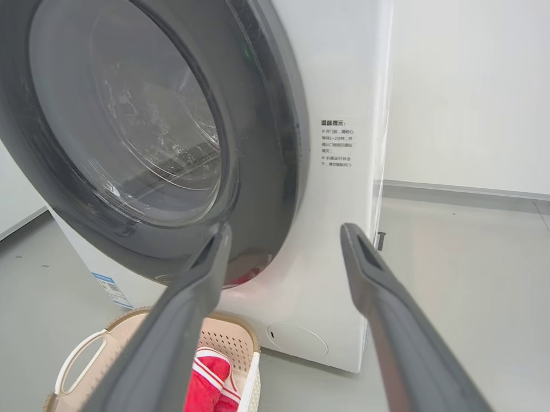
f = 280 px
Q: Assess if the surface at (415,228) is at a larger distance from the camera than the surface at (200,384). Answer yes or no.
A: Yes
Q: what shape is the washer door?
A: The washer door is round.
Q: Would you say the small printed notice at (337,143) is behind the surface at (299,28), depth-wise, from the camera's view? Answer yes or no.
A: Yes
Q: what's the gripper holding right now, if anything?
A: Nothing, the jaws are empty.
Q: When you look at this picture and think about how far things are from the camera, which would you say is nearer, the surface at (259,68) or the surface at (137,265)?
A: The surface at (259,68)
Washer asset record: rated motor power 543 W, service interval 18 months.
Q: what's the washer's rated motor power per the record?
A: 543 W
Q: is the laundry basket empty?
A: No, it isn't.
